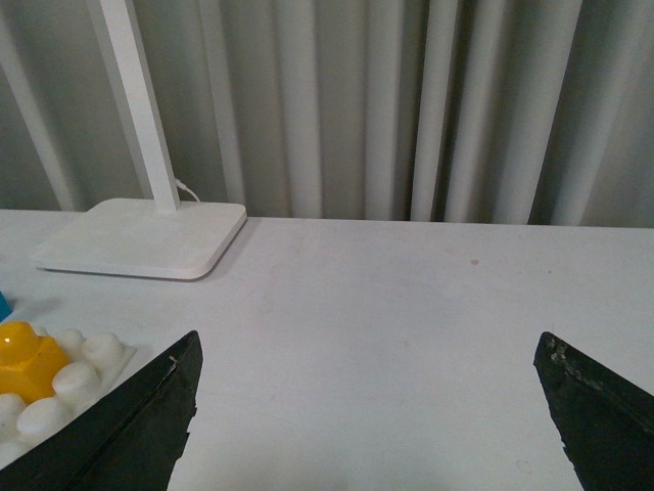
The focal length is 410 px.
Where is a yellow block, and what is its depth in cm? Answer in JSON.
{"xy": [33, 358], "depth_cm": 26.0}
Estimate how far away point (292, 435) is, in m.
0.270
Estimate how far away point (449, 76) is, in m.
0.475
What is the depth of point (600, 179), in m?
0.511
